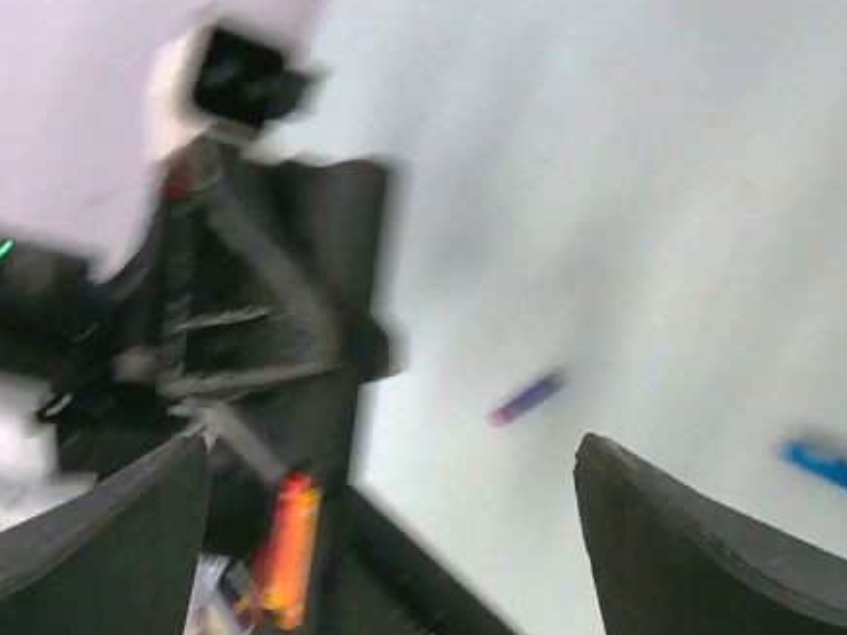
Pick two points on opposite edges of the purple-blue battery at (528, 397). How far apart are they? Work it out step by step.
True size ≈ 4.9 cm
Opposite edges: (492, 422), (563, 375)
Size in pixels = √((563 − 492)² + (422 − 375)²) = 85 px
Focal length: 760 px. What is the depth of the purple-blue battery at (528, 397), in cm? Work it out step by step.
Depth = focal length × true size / size in pixels = 760 × 4.9 / 85 = 43.8 cm
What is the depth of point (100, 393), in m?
0.370
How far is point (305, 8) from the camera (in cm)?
77.8
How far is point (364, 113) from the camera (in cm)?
62.2
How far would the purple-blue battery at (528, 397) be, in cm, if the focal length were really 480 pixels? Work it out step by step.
Depth = focal length × true size / size in pixels = 480 × 4.9 / 85 = 27.7 cm
